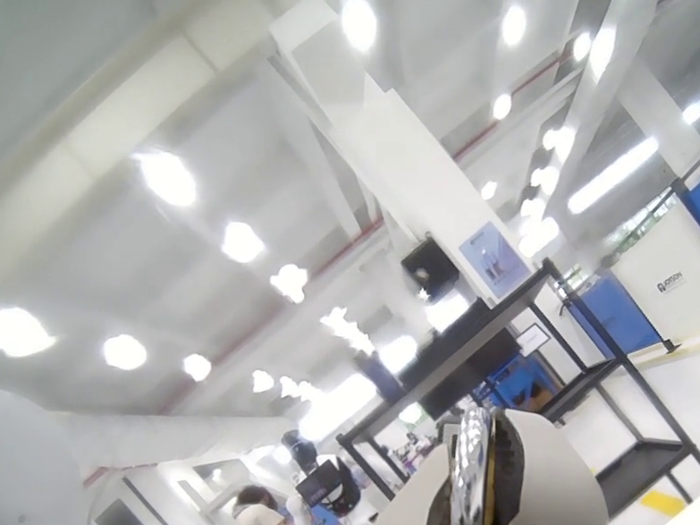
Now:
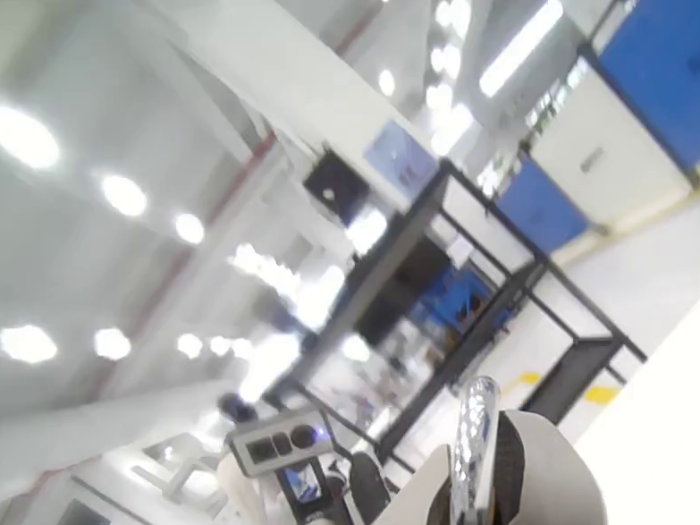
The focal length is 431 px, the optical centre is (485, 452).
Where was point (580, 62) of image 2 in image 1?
[670, 195]
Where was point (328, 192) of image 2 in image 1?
[422, 272]
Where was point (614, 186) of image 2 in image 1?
[689, 307]
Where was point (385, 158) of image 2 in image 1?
[477, 253]
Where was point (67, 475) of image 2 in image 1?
[120, 475]
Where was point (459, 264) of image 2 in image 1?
[526, 352]
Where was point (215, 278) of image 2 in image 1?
[302, 329]
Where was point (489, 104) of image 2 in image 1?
[574, 221]
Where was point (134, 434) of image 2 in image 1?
[192, 450]
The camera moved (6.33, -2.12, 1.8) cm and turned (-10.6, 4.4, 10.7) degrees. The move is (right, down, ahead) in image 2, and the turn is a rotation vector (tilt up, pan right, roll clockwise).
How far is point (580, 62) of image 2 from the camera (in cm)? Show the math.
Match in image 1: (670, 195)
Lens distortion: too large to triangulate
Depth ≈ 261.8 cm
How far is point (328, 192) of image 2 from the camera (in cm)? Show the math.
Match in image 1: (422, 272)
Lens distortion: small
Without the rotation = (422, 272) rotated by (10.6, -4.4, -10.7) degrees = (335, 186)
Disparity in x = 335 - 328 = 7 px, too small to triangulate
Depth ≈ 381.1 cm
